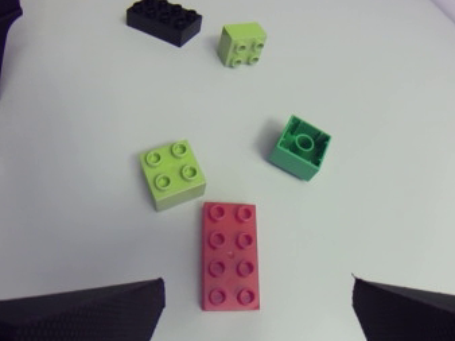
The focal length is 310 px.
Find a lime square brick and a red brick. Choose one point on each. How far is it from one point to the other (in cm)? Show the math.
Lime square brick: pixel (174, 174), depth: about 16.8 cm
Red brick: pixel (230, 256), depth: about 17.0 cm
Gap across the image: about 5.6 cm
Depth gap = 17.0 - 16.8 = 0.2 cm
Total distance = sqrt(gap across the image^2 + depth gap^2) = sqrt(5.6^2 + 0.2^2) = 5.6 cm
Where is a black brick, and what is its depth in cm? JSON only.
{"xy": [164, 19], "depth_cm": 21.1}
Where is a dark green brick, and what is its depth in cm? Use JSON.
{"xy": [302, 146], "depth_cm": 20.6}
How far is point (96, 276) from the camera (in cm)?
15.4
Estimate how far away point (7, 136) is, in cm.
16.1
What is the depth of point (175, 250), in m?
0.17
